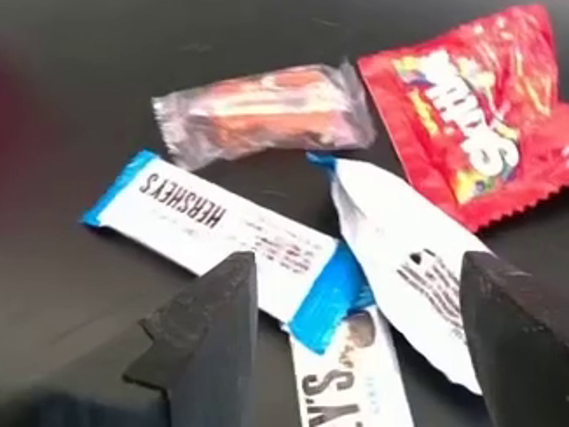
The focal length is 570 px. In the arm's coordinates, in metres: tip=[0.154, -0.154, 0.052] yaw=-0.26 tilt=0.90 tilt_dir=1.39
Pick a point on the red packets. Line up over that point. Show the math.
Red packets: at (494, 108)
Where the gripper would land: (364, 354)
Error right in the image ≈ 0.048 m
Error up in the image ≈ 0.082 m
Image right, in the arm's axes = (cos(yaw), sin(yaw)) = (cos(-0.26), sin(-0.26)) = (0.966, -0.257)
Image up, in the arm's axes = (-sin(yaw), cos(yaw)) = (0.257, 0.966)
Move = error right × image right + error up × image up = 0.048 × (0.966, -0.257) + 0.082 × (0.257, 0.966) = (0.067, 0.067) m
New position = tip + move = (0.154, -0.154) + (0.067, 0.067) = (0.221, -0.087) m
Length of the move = √(0.067² + 0.067²) = 0.095 m
Lined up already (within 0.02 m)? 0.095 ≥ 0.02, so no
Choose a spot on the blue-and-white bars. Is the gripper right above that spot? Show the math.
Blue-and-white bars: at (224, 223)
Where the gripper would land: (364, 354)
Error right in the image ≈ -0.042 m
Error up in the image ≈ 0.041 m
Image right, in the arm's axes = (cos(yaw), sin(yaw)) = (cos(-0.26), sin(-0.26)) = (0.966, -0.257)
Image up, in the arm's axes = (-sin(yaw), cos(yaw)) = (0.257, 0.966)
Move = error right × image right + error up × image up = -0.042 × (0.966, -0.257) + 0.041 × (0.257, 0.966) = (-0.030, 0.050) m
New position = tip + move = (0.154, -0.154) + (-0.030, 0.050) = (0.124, -0.104) m
Length of the move = √((-0.030)² + 0.050²) = 0.058 m
Lined up (within 0.02 m)? 0.058 ≥ 0.02, so no
